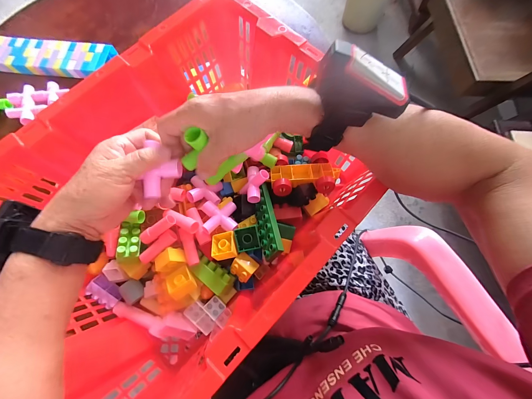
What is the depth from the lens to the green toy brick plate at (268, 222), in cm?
33.9
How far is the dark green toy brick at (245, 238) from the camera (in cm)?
33.1
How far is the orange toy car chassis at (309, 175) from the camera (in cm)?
36.8
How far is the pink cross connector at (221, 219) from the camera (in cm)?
34.9
